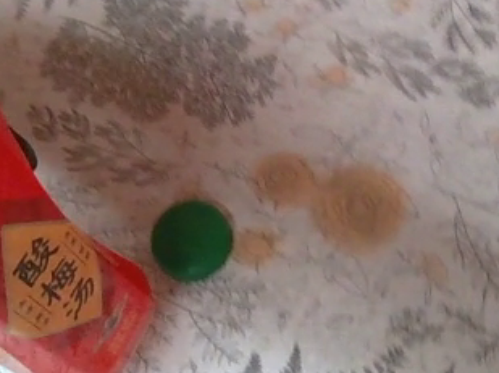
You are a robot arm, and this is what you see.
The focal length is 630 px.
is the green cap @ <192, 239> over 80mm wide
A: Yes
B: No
B: No
